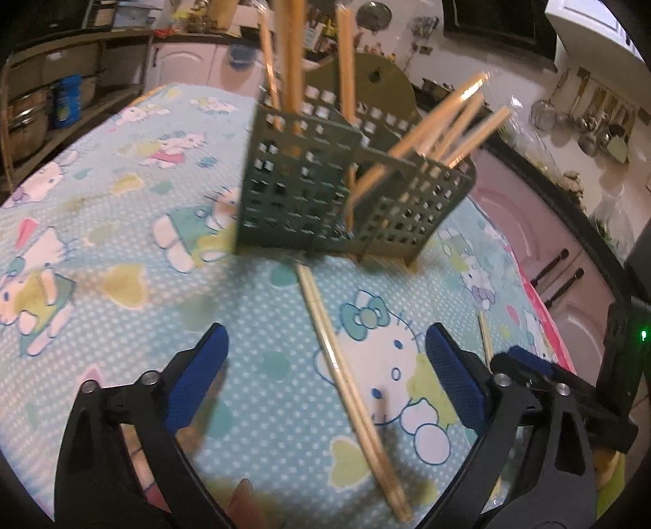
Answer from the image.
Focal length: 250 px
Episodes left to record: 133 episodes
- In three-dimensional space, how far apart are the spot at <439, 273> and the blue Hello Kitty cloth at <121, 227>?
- roughly 0.304 metres
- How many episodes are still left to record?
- There are 133 episodes left to record.
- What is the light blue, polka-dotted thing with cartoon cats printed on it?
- It is a tablecloth covering the table.
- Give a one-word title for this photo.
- Chopsticks
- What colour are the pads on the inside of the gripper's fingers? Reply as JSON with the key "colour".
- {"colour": "blue"}
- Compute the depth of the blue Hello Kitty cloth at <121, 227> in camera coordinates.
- roughly 0.147 metres
